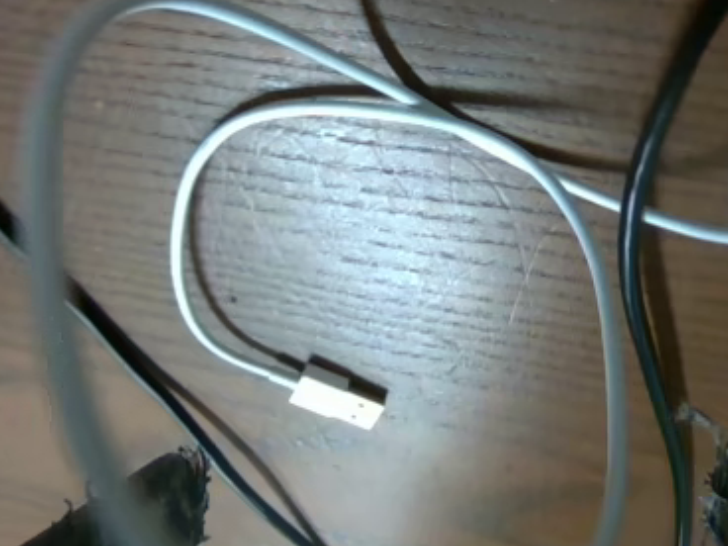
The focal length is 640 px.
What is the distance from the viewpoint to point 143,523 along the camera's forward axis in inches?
3.33

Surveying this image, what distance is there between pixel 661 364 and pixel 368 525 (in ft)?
0.416

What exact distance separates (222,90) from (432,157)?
0.047m

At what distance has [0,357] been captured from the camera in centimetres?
21.9

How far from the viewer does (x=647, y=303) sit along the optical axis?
14.9cm

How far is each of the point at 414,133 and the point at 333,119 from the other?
1.8 centimetres

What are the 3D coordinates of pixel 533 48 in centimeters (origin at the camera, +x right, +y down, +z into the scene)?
(3.2, -4.3, 12.0)

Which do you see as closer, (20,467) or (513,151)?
(513,151)

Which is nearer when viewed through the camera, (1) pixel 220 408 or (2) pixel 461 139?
(2) pixel 461 139

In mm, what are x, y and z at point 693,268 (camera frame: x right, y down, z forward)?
(76, -1, 139)

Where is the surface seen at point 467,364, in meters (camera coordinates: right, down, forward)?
(0.029, 0.025, 0.175)

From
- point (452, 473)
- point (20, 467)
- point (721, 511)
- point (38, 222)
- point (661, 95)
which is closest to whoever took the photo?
point (721, 511)

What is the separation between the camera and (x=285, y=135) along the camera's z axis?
0.475 ft

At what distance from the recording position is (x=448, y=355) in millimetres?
174

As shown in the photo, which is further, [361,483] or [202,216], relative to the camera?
[361,483]

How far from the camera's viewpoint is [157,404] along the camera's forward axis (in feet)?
0.707

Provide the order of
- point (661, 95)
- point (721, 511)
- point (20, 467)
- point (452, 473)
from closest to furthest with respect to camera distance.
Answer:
point (721, 511)
point (661, 95)
point (452, 473)
point (20, 467)

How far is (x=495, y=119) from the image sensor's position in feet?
0.427

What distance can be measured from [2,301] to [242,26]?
122mm

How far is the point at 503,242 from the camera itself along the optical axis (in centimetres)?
14.8

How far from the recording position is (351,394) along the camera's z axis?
0.187m

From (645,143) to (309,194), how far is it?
75 mm
